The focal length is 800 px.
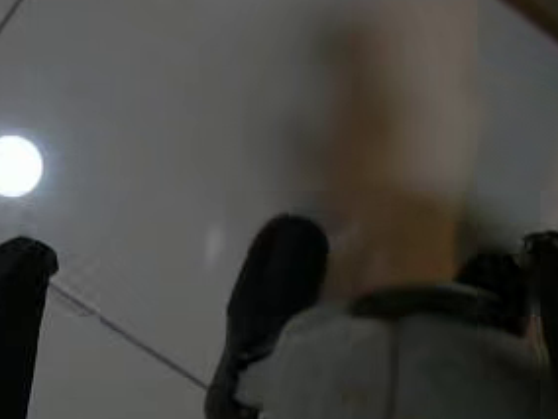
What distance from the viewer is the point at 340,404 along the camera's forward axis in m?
0.304

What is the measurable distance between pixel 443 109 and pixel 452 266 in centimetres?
12.5

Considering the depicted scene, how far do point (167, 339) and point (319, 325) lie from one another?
0.300 meters

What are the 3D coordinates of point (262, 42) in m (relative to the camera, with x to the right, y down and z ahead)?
(-0.013, -0.129, 0.603)

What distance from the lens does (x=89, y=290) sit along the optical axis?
614 millimetres

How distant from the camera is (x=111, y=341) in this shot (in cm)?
62.3

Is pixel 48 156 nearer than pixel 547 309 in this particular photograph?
No

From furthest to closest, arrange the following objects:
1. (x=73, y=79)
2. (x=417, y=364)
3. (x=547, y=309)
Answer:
(x=73, y=79) > (x=417, y=364) > (x=547, y=309)

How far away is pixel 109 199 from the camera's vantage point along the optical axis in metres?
0.608

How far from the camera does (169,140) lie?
607 mm

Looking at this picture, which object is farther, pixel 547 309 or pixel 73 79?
pixel 73 79

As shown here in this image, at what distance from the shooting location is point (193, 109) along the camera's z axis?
605 mm

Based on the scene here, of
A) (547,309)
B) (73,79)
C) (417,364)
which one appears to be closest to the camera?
(547,309)

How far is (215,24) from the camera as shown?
59.7 centimetres

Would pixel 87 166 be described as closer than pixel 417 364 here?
No

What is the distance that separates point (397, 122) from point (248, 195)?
13.0cm

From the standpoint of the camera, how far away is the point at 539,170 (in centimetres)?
64.4

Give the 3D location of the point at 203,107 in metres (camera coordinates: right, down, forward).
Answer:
(-0.058, -0.079, 0.606)

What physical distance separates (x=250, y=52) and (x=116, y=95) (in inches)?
4.21

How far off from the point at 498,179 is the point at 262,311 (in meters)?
0.217

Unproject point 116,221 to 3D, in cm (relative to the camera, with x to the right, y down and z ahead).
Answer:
(-12.5, 0.8, 61.1)

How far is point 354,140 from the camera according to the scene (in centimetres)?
62.5

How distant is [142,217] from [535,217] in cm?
31.1
